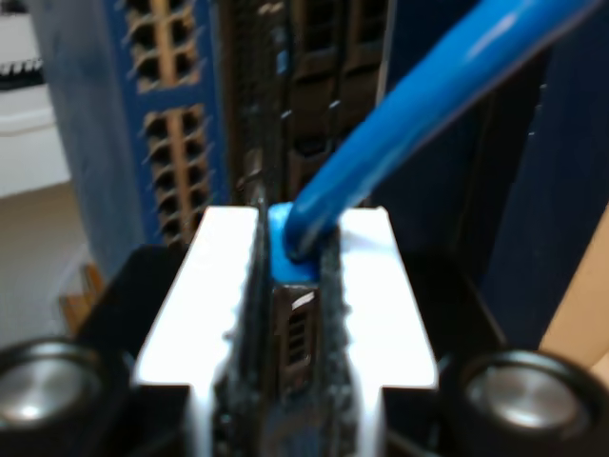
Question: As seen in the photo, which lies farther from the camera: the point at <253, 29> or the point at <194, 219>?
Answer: point at <194, 219>

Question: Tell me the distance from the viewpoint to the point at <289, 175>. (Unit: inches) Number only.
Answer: 12.6

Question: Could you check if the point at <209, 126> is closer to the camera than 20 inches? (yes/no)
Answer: yes

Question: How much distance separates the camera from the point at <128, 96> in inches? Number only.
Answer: 10.2

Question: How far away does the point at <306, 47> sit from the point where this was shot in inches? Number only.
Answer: 11.0

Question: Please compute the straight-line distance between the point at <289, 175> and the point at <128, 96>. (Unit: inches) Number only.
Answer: 3.8

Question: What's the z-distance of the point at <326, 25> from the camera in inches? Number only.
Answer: 10.9

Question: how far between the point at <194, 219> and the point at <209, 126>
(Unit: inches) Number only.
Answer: 2.1

